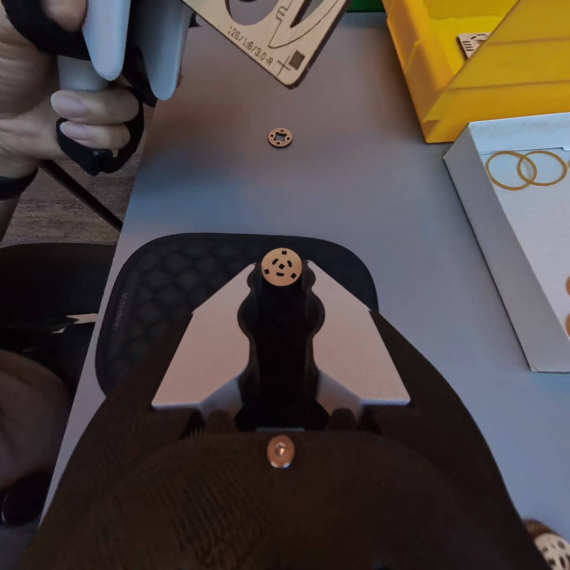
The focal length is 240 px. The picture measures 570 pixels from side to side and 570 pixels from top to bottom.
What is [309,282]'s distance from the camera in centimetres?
12.0

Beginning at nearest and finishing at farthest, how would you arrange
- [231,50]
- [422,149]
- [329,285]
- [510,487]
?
1. [329,285]
2. [510,487]
3. [422,149]
4. [231,50]

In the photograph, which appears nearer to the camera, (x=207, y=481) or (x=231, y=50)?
(x=207, y=481)

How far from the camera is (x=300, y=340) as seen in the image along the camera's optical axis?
149 mm

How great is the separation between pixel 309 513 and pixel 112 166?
0.222 m

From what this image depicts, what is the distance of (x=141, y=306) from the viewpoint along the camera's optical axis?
156mm

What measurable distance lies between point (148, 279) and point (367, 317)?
0.144 meters

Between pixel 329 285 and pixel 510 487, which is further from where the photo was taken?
pixel 510 487

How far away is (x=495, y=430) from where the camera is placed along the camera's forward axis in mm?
149

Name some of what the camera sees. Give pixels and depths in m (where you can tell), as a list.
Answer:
- white box (524, 234)
- small wooden ring (280, 139)
- small round wooden disc (281, 265): 0.146 m

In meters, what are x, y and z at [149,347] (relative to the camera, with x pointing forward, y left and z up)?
(0.148, 0.084, -0.038)

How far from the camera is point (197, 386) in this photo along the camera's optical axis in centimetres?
6.7

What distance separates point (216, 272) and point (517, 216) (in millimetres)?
244

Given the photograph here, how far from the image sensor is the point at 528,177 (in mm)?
208

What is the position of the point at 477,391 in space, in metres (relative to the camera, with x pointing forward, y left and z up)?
(0.156, -0.126, -0.070)

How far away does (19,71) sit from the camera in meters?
0.127

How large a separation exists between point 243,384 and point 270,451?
2.2 centimetres

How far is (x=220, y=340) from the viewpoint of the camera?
82 mm
